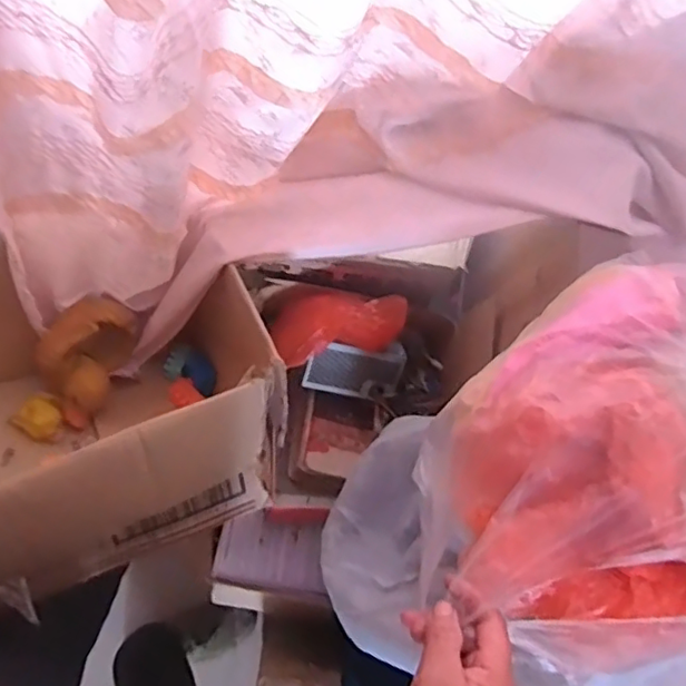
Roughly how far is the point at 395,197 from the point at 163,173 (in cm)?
25.4

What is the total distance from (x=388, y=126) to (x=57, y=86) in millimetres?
348

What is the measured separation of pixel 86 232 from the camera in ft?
2.57

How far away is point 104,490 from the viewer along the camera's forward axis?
0.60m

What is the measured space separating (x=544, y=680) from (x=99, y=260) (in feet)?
2.21

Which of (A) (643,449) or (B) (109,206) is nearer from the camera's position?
(A) (643,449)

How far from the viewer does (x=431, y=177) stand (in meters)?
0.72

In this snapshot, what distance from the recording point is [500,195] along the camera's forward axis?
69.1 centimetres

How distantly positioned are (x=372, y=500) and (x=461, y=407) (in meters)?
0.32

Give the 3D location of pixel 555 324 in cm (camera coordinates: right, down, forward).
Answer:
(16.1, -1.4, 49.2)

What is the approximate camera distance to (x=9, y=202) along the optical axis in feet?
2.38

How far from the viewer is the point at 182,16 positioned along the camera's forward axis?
54.8cm

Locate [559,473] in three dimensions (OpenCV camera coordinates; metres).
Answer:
(0.151, 0.091, 0.453)

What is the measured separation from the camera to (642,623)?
438 mm

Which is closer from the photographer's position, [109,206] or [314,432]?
[109,206]

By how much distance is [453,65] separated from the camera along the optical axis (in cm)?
68.9

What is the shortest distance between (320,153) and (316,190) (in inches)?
4.16

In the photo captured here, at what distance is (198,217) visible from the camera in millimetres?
792

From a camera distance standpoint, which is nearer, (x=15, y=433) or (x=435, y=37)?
(x=435, y=37)

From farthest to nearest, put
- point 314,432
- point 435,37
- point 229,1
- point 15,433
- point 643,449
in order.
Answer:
point 314,432 → point 15,433 → point 435,37 → point 229,1 → point 643,449

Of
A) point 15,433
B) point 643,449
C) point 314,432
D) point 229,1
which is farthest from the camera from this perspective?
point 314,432

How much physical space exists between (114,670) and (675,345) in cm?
101.3

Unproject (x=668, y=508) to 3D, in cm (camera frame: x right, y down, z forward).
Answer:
(21.6, 10.9, 43.3)
